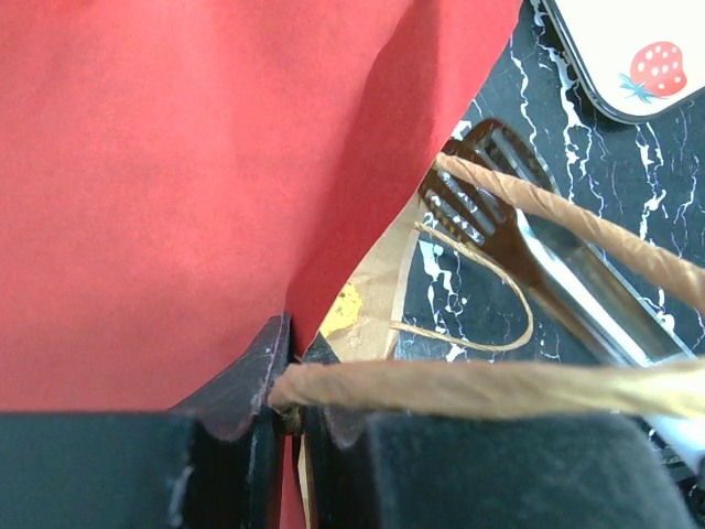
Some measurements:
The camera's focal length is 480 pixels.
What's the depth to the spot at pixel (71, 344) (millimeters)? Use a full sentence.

Relative to the camera, the spot at pixel (71, 344) sits at a depth of 202 millimeters.

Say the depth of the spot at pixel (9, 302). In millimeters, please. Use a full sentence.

The spot at pixel (9, 302) is at a depth of 198 millimeters.

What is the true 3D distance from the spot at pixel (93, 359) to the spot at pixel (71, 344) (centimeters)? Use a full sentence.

The distance from the spot at pixel (93, 359) to the spot at pixel (71, 344) is 1.2 centimeters.

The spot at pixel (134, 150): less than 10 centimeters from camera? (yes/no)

No.

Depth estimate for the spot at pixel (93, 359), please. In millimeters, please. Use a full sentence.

Relative to the camera, the spot at pixel (93, 359) sits at a depth of 203 millimeters.

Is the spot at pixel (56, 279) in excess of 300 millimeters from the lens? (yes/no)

No.

